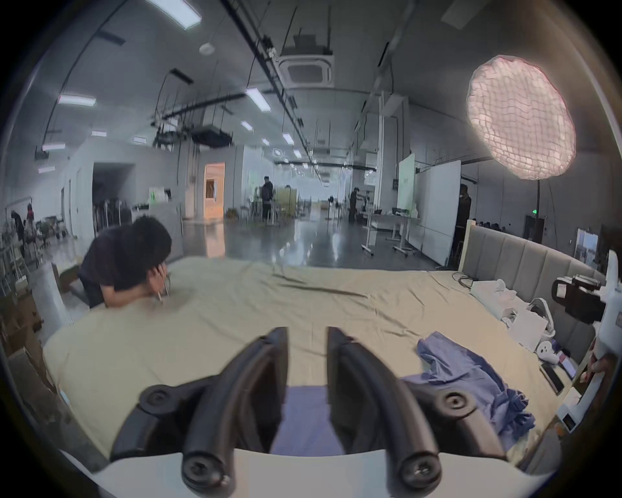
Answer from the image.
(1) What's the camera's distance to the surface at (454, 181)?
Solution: That's 7.3 ft.
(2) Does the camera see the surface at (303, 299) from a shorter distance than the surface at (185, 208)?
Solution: Yes
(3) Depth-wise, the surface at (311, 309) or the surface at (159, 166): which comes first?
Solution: Should be the surface at (311, 309).
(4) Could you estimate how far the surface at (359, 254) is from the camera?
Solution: It's roughly 10.5 ft from the lens.
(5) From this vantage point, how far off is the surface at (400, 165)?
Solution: 13.5 ft or so.
